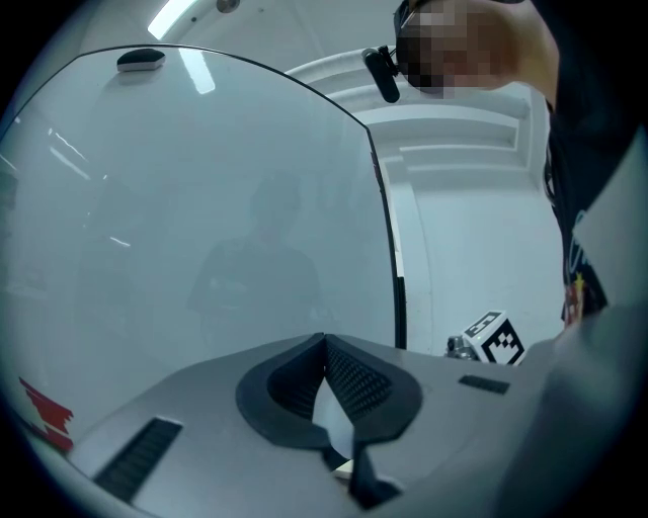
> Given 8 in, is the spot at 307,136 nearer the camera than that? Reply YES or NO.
NO
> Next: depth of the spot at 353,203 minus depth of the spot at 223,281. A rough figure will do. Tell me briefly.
About 6 in further away.
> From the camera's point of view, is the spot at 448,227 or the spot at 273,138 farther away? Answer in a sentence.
The spot at 448,227 is more distant.
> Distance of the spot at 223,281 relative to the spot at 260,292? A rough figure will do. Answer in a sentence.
It's about 2 in.
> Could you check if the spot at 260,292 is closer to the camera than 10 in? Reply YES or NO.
YES
